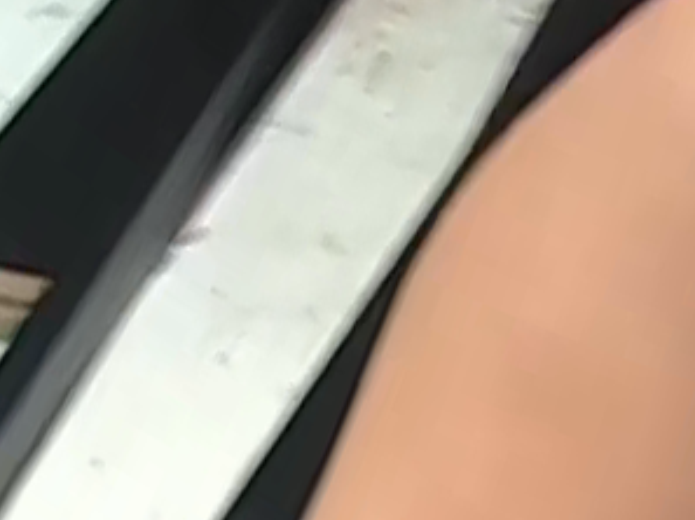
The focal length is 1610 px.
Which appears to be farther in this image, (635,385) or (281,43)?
(281,43)

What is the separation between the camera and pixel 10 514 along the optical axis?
1.947 ft

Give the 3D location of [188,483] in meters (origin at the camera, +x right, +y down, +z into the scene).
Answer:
(-0.060, 0.084, 0.617)

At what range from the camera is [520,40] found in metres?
0.865

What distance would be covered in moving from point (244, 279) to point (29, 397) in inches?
4.21

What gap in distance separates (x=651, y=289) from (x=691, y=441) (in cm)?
2.4

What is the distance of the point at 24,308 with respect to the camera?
2.207 ft

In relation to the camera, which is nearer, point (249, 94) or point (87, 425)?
point (87, 425)

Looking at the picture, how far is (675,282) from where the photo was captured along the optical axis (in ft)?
0.851

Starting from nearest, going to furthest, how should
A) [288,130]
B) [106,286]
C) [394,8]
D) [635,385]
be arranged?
1. [635,385]
2. [106,286]
3. [288,130]
4. [394,8]

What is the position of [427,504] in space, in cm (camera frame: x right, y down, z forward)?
(1.3, 3.9, 26.5)

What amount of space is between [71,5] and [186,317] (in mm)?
257

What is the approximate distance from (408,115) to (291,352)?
0.650 ft

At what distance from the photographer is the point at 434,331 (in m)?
0.286

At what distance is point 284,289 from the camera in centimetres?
69.8

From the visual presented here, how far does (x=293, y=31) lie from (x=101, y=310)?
24.2 cm

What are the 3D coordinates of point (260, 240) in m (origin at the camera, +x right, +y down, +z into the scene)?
(-0.039, -0.009, 0.724)

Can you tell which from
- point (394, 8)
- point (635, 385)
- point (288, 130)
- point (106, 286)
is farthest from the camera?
point (394, 8)

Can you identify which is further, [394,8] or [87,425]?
[394,8]

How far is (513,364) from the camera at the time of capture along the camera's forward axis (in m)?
0.270

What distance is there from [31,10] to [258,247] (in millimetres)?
252

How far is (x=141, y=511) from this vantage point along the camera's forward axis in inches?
23.68

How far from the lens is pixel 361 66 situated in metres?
0.861
